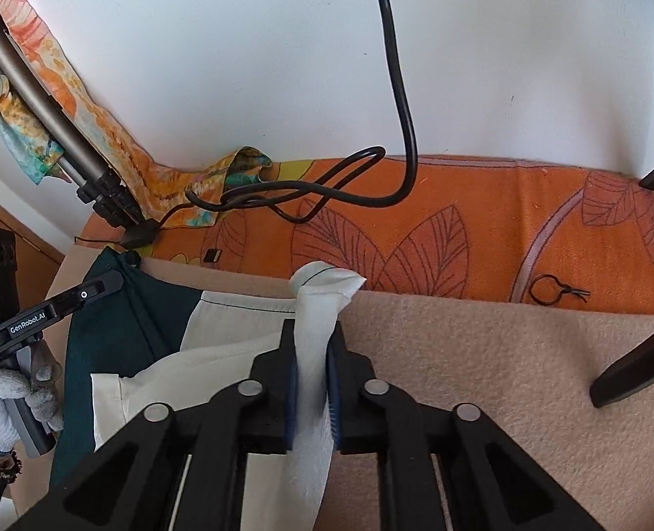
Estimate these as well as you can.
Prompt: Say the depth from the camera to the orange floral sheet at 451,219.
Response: 14.1cm

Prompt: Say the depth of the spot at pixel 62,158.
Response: 17.7cm

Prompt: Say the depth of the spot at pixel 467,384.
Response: 10.1cm

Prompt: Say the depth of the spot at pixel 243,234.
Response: 19.1cm

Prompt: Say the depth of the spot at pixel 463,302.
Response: 11.8cm

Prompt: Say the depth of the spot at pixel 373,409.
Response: 7.5cm

